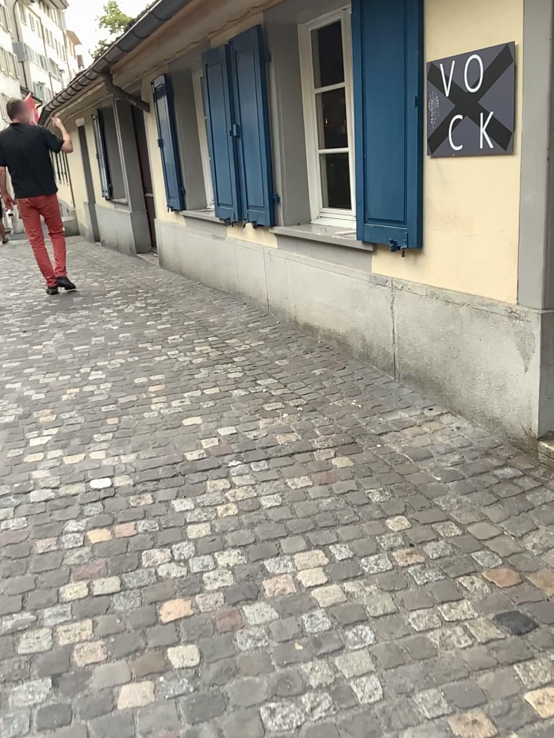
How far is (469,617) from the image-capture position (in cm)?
213

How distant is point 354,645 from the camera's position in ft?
6.73

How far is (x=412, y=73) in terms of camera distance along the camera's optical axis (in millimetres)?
3370

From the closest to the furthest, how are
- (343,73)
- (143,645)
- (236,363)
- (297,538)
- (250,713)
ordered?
(250,713), (143,645), (297,538), (343,73), (236,363)

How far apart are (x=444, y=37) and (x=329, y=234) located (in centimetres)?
149

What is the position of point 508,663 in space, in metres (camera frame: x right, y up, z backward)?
(0.60, -0.76, -1.95)

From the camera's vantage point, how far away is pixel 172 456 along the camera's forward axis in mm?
3262

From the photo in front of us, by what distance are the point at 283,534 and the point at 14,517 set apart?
1020mm

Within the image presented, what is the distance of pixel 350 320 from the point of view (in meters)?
4.32

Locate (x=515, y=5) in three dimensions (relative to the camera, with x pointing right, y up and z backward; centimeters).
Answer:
(84, 127, -268)

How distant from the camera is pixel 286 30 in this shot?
15.3ft

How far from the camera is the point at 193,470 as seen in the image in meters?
3.11

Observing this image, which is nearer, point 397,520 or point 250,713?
point 250,713

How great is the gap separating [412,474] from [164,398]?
153 centimetres

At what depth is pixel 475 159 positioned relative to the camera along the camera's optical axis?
304cm

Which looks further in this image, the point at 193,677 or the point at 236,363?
the point at 236,363

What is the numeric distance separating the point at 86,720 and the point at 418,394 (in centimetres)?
230

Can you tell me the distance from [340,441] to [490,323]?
80cm

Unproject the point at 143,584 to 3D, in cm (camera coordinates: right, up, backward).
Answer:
(-42, -67, -238)

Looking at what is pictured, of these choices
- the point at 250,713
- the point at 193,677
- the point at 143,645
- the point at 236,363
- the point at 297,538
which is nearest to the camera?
the point at 250,713

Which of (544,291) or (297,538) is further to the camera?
(544,291)

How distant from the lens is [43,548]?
261cm

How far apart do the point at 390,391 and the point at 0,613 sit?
215cm
